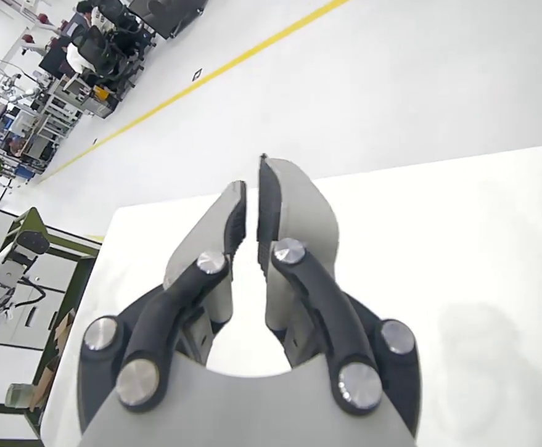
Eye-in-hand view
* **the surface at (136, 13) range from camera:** 217.0 cm
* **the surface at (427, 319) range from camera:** 27.6 cm
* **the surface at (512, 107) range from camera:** 79.9 cm
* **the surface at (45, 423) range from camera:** 68.4 cm
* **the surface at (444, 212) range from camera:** 28.9 cm
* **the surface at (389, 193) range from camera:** 33.2 cm
